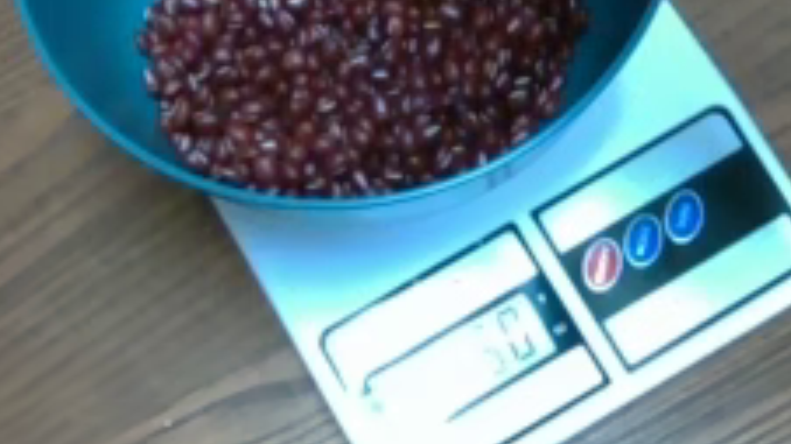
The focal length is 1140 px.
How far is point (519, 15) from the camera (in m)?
0.321
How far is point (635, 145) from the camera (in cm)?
34.3
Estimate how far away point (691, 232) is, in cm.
33.9
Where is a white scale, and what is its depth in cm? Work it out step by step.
Position in the image: (491, 312)
Edges: (313, 370), (750, 120)
Size in the image = sqrt((750 - 313)**2 + (370 - 120)**2) = 503 px
True size ~ 15.1 cm
Depth = focal length * true size / size in the image = 1140 * 15.1 / 503 = 34.2 cm
